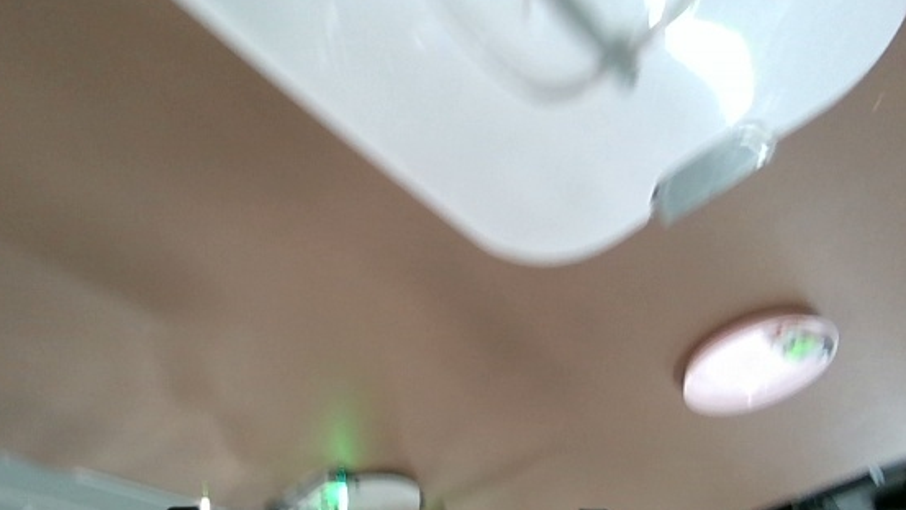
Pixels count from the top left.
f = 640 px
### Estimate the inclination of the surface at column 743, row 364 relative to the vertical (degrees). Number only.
90

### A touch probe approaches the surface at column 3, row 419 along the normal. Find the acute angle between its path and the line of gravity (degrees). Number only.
0

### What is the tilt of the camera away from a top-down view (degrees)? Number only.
46

